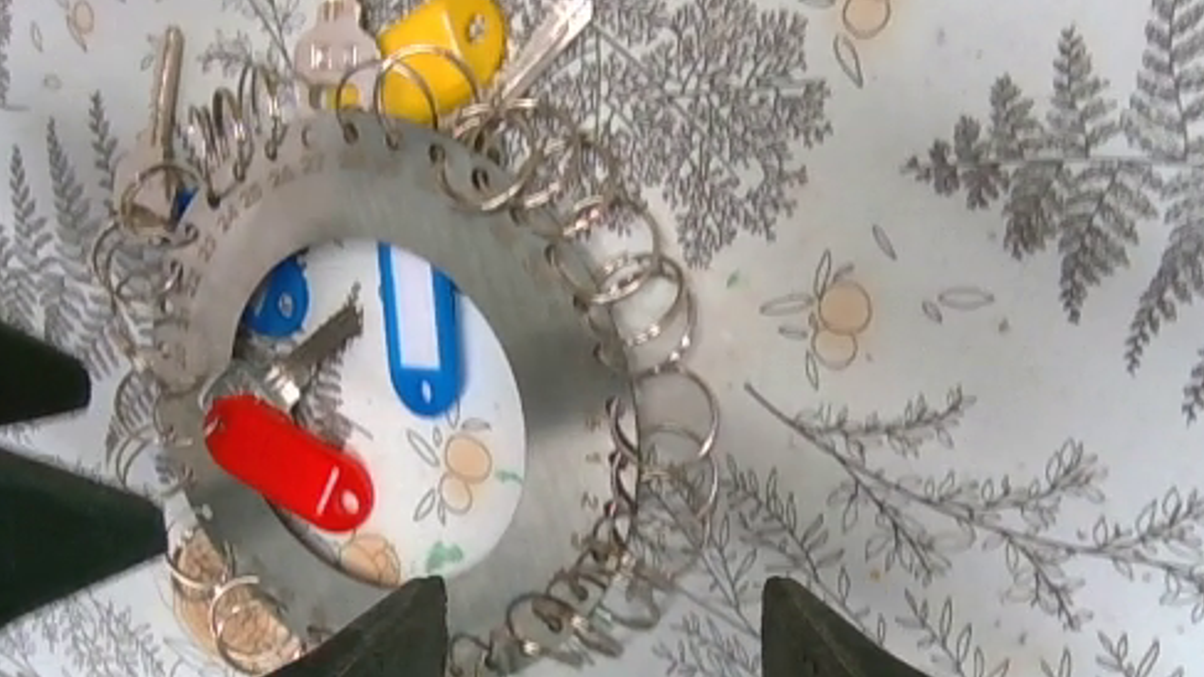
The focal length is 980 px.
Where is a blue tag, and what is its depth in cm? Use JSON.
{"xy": [419, 292], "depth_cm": 22.4}
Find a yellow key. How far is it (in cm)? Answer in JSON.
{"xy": [463, 21], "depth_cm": 20.4}
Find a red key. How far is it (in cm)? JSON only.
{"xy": [258, 445], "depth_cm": 24.8}
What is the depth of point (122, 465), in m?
0.283
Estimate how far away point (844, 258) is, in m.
0.184
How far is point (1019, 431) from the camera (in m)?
0.178
